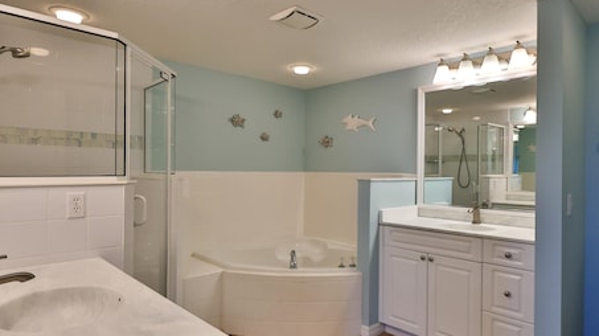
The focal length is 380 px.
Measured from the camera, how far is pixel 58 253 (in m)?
1.75

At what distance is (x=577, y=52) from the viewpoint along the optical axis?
7.11 feet

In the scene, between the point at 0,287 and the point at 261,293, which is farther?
the point at 261,293

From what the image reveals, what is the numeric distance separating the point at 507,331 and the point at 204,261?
7.69 feet

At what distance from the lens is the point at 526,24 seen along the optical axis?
2.37 meters

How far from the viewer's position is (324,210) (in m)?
4.12

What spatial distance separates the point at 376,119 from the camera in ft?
12.1

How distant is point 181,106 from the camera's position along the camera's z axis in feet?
11.5

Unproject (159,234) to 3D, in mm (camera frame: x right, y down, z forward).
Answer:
(-936, 450, 2601)

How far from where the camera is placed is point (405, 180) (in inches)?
125

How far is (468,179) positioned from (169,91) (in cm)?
240

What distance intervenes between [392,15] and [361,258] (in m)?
1.77

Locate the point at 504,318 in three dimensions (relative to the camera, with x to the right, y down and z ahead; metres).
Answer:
(1.24, 0.91, 2.24)

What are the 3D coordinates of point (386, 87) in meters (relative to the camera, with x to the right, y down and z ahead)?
(0.84, -0.76, 3.60)

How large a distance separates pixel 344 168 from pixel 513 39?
76.6 inches

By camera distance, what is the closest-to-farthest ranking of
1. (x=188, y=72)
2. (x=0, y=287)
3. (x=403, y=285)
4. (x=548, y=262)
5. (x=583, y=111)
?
(x=0, y=287), (x=548, y=262), (x=583, y=111), (x=403, y=285), (x=188, y=72)

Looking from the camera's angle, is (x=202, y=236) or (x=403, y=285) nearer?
(x=403, y=285)

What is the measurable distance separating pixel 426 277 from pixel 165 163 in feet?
6.58

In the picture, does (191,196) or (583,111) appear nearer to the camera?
(583,111)

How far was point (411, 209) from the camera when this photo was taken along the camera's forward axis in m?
3.18

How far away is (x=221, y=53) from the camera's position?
10.4 ft

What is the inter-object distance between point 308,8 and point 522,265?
1.96m

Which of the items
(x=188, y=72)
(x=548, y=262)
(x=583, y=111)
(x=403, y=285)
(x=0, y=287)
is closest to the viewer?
(x=0, y=287)
